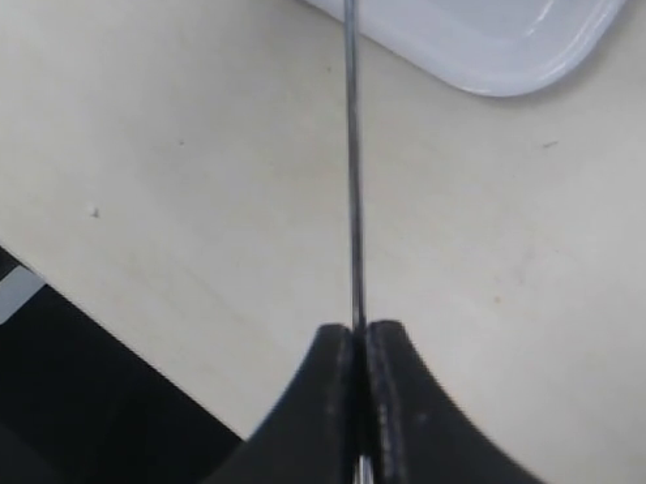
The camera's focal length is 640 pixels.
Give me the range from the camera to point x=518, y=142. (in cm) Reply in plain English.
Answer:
Relative to the camera, point x=518, y=142 sits at a depth of 20.5 centimeters.
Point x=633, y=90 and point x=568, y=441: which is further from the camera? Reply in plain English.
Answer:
Of point x=633, y=90 and point x=568, y=441, the camera is farther from point x=568, y=441.
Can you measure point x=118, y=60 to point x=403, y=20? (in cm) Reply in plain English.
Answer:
Point x=118, y=60 and point x=403, y=20 sit about 10.3 centimeters from each other.
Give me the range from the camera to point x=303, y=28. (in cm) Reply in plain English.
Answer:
The camera sees point x=303, y=28 at a depth of 21.1 centimeters.
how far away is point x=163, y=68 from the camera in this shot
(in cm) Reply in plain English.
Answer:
The distance from the camera to point x=163, y=68 comes out to 22.6 centimeters.
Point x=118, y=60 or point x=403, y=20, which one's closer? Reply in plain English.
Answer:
Between point x=403, y=20 and point x=118, y=60, the one that comes first in depth is point x=403, y=20.
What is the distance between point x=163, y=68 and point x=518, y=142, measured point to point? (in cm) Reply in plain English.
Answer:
A string stretched from point x=163, y=68 to point x=518, y=142 would measure 12.5 centimeters.
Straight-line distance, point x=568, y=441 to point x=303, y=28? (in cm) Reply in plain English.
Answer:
distance from point x=568, y=441 to point x=303, y=28 is roughly 16.9 centimeters
